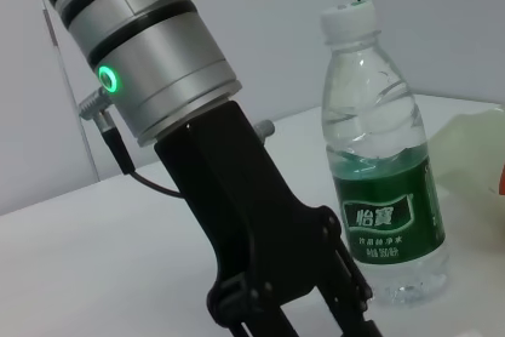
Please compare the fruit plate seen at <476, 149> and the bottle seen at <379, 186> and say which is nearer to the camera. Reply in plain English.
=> Of the fruit plate seen at <476, 149> and the bottle seen at <379, 186>, the one in front from the camera's view is the bottle.
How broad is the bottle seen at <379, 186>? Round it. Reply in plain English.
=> A grasp on the bottle seen at <379, 186> requires a jaw opening of about 0.06 metres.
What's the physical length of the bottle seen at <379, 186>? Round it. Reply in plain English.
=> The true length of the bottle seen at <379, 186>, not its pixel size, is 0.18 metres.
